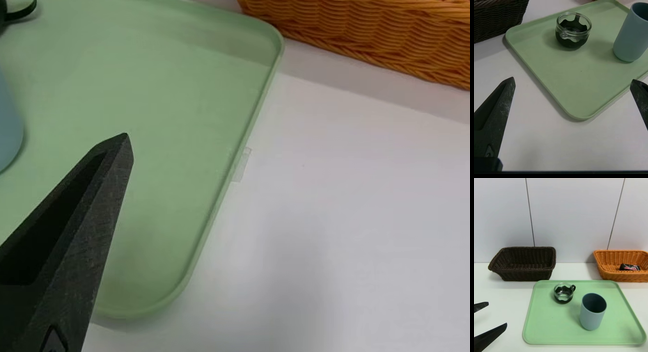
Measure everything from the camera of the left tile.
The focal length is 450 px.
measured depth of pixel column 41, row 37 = 36.8 centimeters
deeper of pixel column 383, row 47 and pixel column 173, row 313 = Pixel column 383, row 47
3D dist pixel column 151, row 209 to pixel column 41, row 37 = 18.8 centimeters
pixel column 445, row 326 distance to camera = 24.8 centimeters
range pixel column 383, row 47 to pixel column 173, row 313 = 25.9 centimeters
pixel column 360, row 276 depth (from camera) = 26.4 centimeters
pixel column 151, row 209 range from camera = 28.1 centimeters
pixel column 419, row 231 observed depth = 28.3 centimeters
